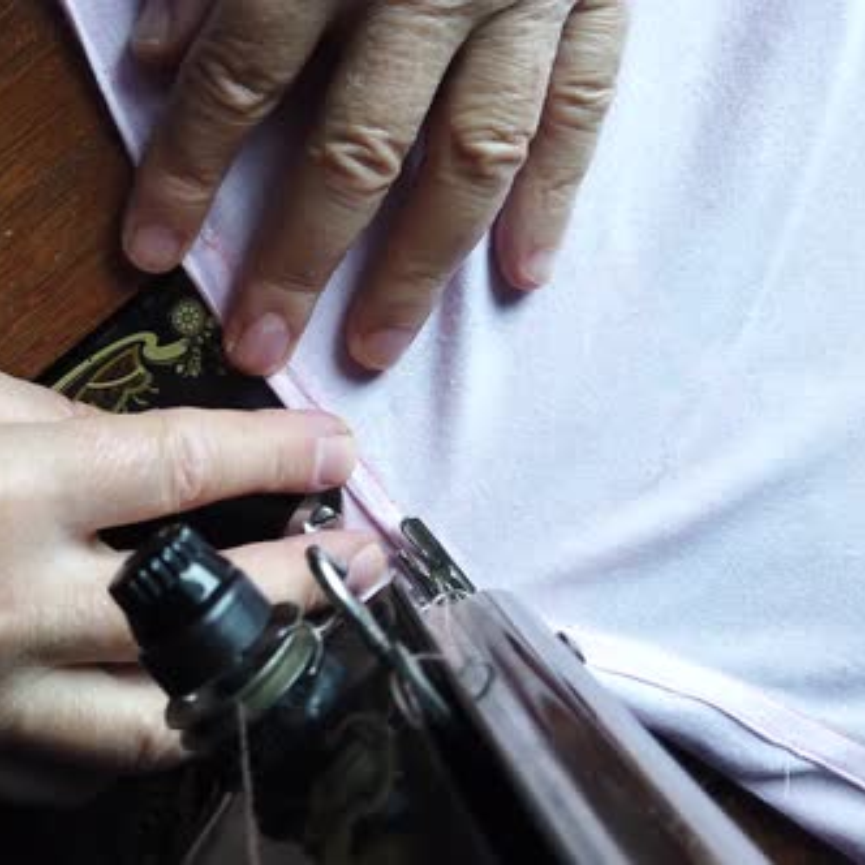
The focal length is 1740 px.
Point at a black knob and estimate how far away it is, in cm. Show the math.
Pixel: (188, 610)
Edge pixels: (152, 538), (222, 676)
Span in pixels = √((222 − 152)² + (676 − 538)²) = 155 px
True span ≈ 2.5 cm
Depth = focal length × true span / span in pixels = 1740 × 2.5 / 155 = 28.1 cm
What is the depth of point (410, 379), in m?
0.407
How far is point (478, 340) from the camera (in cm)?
40.6
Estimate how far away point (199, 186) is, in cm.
39.3
